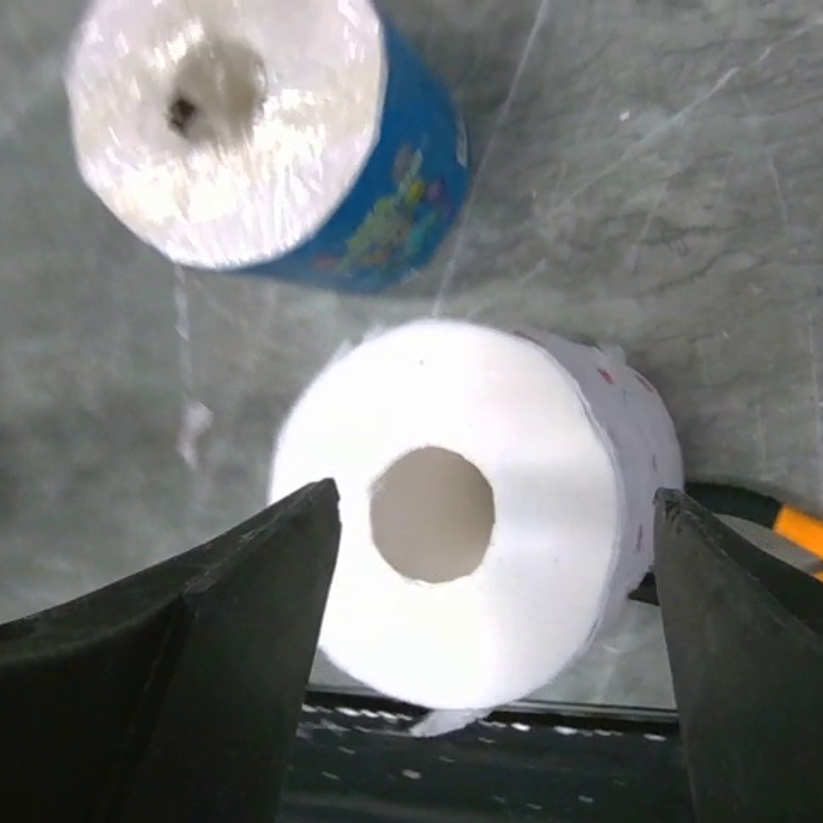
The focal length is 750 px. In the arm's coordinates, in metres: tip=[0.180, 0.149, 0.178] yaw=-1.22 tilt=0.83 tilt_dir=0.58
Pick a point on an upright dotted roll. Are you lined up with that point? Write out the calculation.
Upright dotted roll: at (474, 504)
Where the gripper would land if lowered vertically: (542, 466)
Error right in the picture ≈ -0.022 m
Error up in the picture ≈ -0.013 m
Picture right, in the arm's axes = (cos(yaw), sin(yaw)) = (cos(-1.22), sin(-1.22)) = (0.344, -0.939)
Picture up, in the arm's axes = (-sin(yaw), cos(yaw)) = (0.939, 0.344)
Move = error right * picture right + error up * picture up = -0.022 * (0.344, -0.939) + (-0.013) * (0.939, 0.344) = (-0.020, 0.016) m
New position = tip + move = (0.180, 0.149) + (-0.020, 0.016) = (0.160, 0.165) m
Distance to move = sqrt((-0.020)^2 + 0.016^2) = 0.026 m
Lined up (within 0.02 m)? 0.026 >= 0.02, so no
